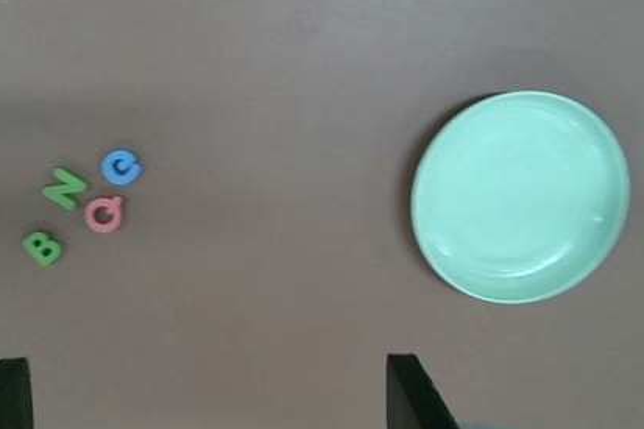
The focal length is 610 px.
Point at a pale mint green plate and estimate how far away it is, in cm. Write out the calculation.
Location: (520, 192)
Edge pixels: (412, 197), (627, 197)
Span in the image = 627 - 412 = 215 px
Real span ≈ 20.0 cm
Depth = focal length * real span / span in the image = 610 * 20.0 / 215 = 56.7 cm
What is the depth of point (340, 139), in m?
0.556
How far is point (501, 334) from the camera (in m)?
0.592
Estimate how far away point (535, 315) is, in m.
0.590
